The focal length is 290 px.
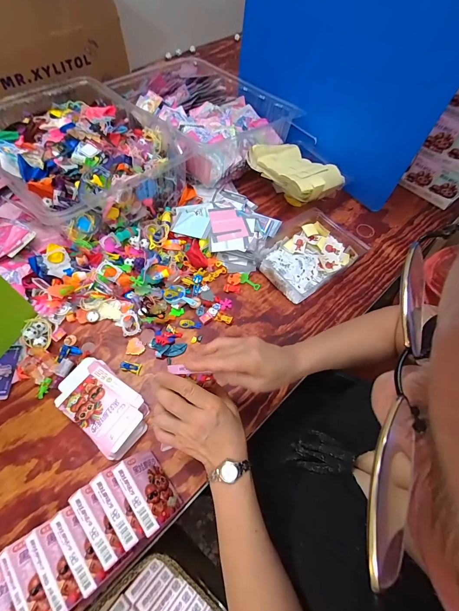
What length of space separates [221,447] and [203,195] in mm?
603

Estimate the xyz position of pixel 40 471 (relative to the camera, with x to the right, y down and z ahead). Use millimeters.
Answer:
(-280, 246, 429)

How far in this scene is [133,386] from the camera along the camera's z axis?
496 millimetres

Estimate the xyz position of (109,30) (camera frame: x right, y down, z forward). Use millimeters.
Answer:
(-333, -767, 809)

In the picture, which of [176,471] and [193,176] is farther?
[193,176]

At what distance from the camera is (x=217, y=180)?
0.747 m

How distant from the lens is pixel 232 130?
73.6 cm

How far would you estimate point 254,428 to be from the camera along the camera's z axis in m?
0.475

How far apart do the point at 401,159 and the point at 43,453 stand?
2.935 feet

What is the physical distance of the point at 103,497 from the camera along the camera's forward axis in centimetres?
36.5

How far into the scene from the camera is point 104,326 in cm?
55.1

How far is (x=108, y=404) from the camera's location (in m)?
0.454

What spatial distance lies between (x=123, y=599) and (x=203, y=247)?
62.0 cm

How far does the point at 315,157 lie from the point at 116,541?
86.2 centimetres

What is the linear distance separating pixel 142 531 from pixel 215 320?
13.09 inches

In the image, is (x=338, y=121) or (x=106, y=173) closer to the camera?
(x=106, y=173)

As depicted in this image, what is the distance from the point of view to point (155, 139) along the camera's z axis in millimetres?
661

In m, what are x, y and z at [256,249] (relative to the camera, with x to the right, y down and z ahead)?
(0.056, -0.118, 0.615)

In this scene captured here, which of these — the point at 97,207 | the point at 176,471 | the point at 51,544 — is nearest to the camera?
the point at 51,544

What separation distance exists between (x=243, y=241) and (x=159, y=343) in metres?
0.276

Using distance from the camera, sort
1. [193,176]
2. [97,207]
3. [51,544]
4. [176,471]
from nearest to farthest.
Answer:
[51,544]
[176,471]
[97,207]
[193,176]

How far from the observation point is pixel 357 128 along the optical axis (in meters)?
0.606
